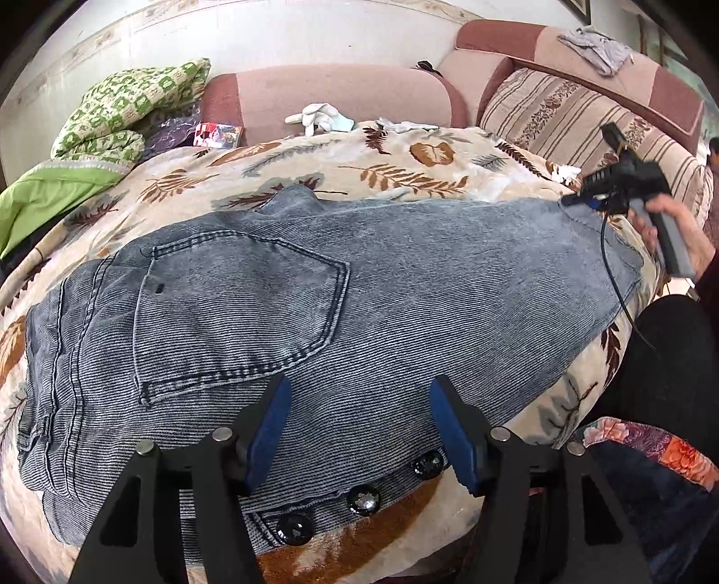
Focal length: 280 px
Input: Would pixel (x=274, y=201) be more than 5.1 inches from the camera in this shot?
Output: Yes
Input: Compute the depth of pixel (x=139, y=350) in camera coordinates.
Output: Around 9.7 centimeters
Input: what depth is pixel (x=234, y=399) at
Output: Around 10.2 centimeters
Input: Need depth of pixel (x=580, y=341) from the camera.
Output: Around 15.4 centimeters
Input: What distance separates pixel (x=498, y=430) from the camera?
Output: Around 7.1 centimeters
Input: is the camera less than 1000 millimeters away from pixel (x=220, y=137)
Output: Yes
